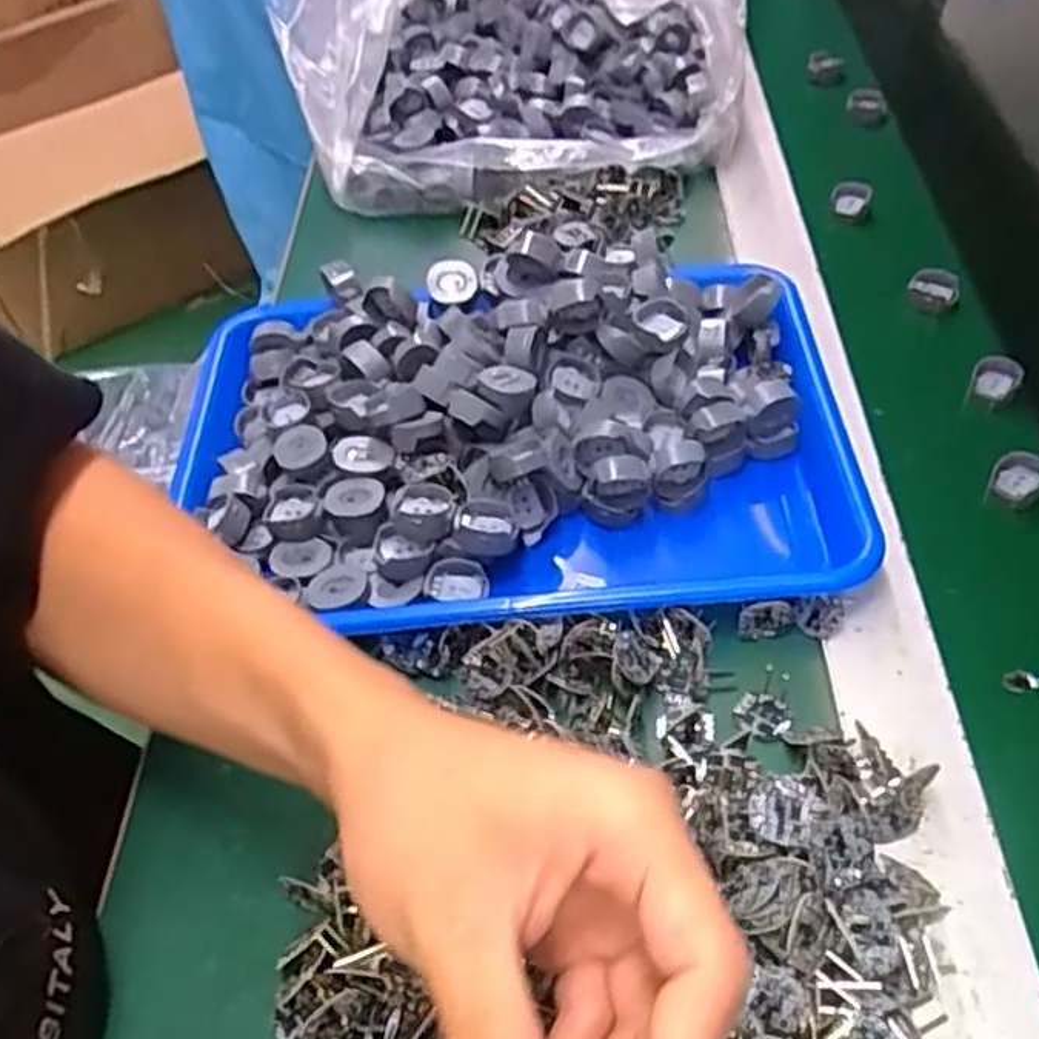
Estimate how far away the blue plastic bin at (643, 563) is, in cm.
48.6
